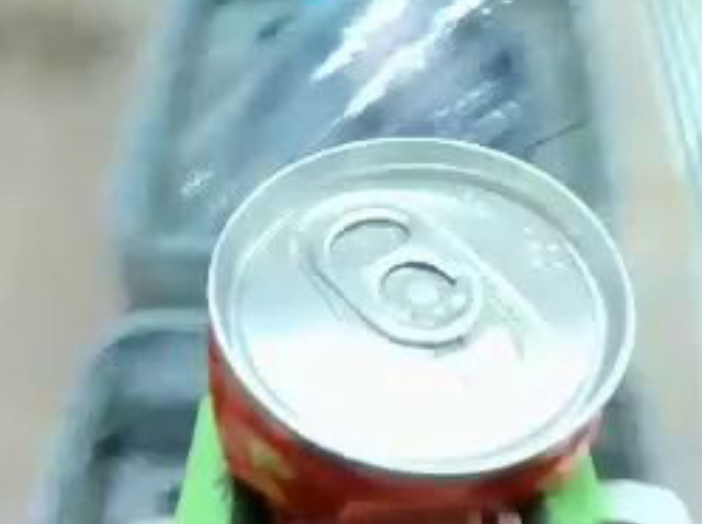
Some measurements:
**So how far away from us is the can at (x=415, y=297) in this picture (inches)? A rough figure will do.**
4 inches.

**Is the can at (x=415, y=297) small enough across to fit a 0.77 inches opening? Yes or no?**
No.

